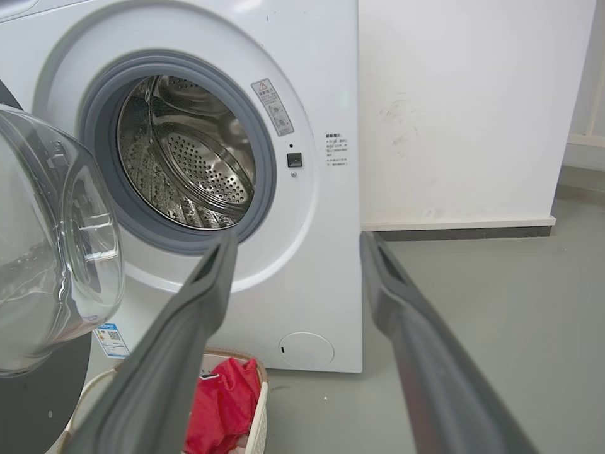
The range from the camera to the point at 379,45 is 35.0 inches.
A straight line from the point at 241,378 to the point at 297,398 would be 6.8 inches long.
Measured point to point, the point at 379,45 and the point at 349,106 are 24.1 inches apart.
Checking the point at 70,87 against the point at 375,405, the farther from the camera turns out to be the point at 375,405.
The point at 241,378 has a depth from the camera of 21.4 inches.
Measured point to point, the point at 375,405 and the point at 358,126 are 21.0 inches apart.
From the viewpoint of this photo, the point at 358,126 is 16.8 inches away.
